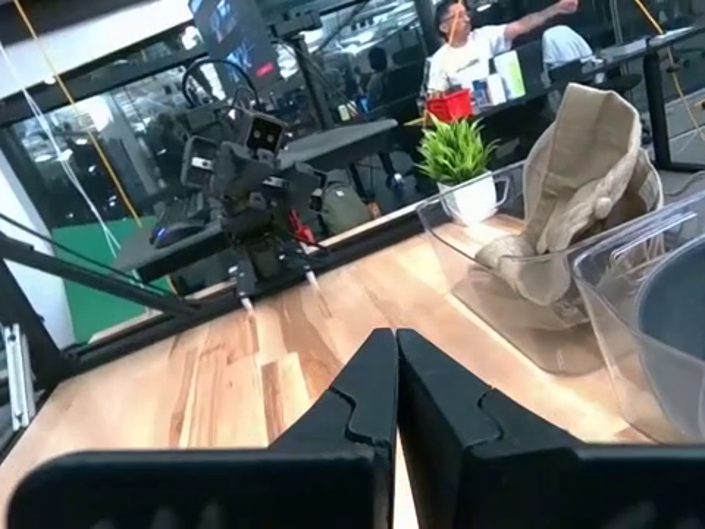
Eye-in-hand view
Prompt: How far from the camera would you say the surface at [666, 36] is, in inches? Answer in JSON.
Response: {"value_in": 108.4}

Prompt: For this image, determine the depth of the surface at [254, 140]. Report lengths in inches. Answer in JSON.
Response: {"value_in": 23.4}

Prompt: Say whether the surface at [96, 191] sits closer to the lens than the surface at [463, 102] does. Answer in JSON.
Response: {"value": false}

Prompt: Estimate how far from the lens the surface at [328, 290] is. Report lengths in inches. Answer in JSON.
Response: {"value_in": 27.6}

